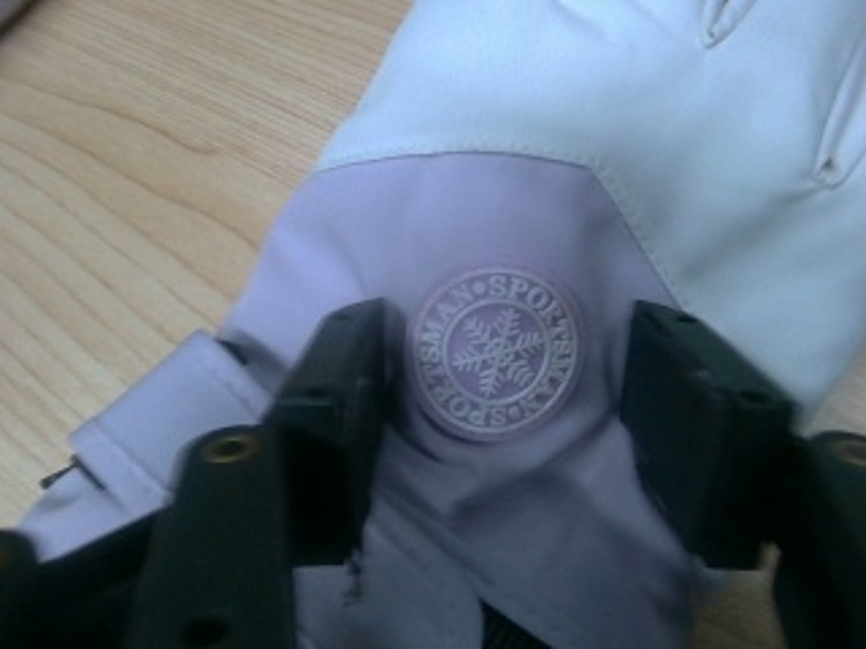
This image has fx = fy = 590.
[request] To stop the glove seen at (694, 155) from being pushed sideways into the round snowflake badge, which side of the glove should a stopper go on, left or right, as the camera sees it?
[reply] left
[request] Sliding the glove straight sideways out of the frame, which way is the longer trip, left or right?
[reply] left
